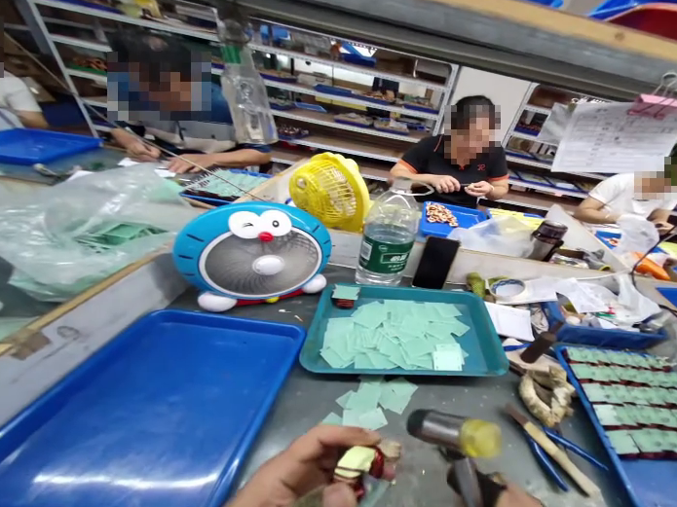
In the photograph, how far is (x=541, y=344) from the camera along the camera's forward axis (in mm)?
477

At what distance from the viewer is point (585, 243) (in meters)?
0.81

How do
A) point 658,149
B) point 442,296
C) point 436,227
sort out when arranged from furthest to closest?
point 436,227
point 442,296
point 658,149

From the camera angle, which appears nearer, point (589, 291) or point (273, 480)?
point (273, 480)

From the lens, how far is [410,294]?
2.156ft

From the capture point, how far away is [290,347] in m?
0.53

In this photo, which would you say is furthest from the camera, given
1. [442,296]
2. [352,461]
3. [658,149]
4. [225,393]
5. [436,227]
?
[436,227]

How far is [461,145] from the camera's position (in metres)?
1.14

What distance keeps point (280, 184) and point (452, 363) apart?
80.7 centimetres

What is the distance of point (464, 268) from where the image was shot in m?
0.68

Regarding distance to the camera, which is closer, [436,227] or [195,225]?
[195,225]

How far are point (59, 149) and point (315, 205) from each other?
108.9 centimetres

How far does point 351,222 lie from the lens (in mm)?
852

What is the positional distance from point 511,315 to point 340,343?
0.38 m

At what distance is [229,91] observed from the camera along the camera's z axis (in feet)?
1.97

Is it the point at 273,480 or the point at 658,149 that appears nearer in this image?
the point at 273,480

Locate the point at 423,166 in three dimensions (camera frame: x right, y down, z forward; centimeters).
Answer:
(36.6, -49.2, 129.2)

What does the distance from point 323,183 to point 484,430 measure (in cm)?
75.0

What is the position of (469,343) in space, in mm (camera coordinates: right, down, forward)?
(241, 222, 524)

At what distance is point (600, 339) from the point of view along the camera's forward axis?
20.92 inches

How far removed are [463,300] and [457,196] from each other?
908 mm

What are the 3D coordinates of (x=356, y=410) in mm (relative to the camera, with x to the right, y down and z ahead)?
(26, 296, 428)

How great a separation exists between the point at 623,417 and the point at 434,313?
37.4 centimetres
